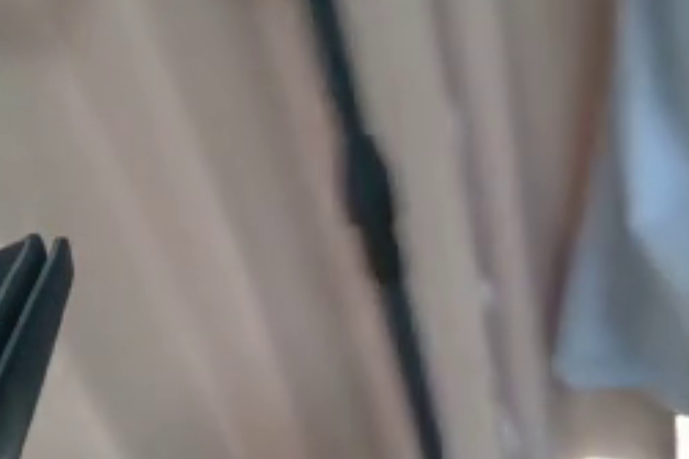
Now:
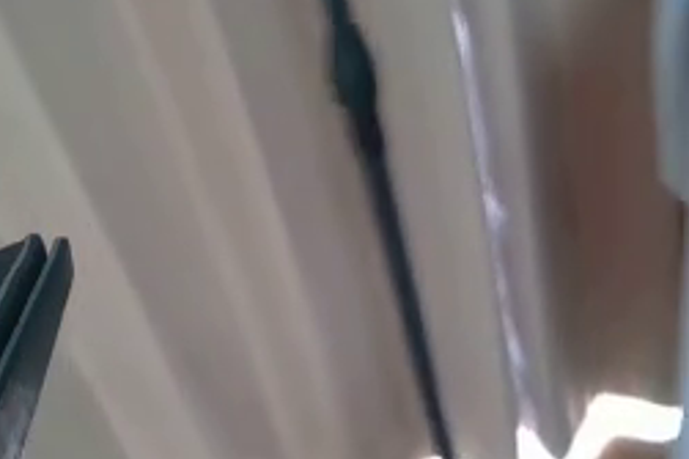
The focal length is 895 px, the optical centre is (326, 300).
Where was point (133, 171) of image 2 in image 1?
[92, 282]
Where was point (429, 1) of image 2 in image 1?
[419, 82]
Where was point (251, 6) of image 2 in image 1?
[222, 98]
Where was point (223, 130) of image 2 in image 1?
[194, 232]
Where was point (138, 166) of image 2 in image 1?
[98, 276]
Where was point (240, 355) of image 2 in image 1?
out of view
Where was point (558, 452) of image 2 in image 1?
out of view
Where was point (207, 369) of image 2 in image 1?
out of view
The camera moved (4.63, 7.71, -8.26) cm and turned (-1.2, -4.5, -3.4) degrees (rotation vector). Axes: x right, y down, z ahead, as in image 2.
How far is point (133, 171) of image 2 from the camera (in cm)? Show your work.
Match in image 1: (92, 282)
Lens distortion: small
Without the rotation = (92, 282) rotated by (1.2, 4.5, 3.4) degrees = (168, 252)
Disparity in y = 252 - 171 = 81 px
Pixels from centre = 252 - 300 = -48 px
Depth = (focal length · move down - pixels from centre · move ahead) / disparity = (895 · 7.71 - (-48) · (-8.26)) / 81 = (6900.45 - 396.48) / 81 = 6503.97 / 81 = 80.3 cm
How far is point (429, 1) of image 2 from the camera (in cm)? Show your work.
Match in image 1: (419, 82)
Lens distortion: small
Without the rotation = (419, 82) rotated by (1.2, 4.5, 3.4) degrees = (505, 67)
Disparity in x = 505 - 429 = 76 px
Pixels from centre = 505 - 326 = 179 px
Depth = (focal length · move right - pixels from centre · move ahead) / disparity = (895 · 4.63 - 179 · (-8.26)) / 76 = (4143.85 - (-1478.54)) / 76 = 5622.39 / 76 = 74.0 cm
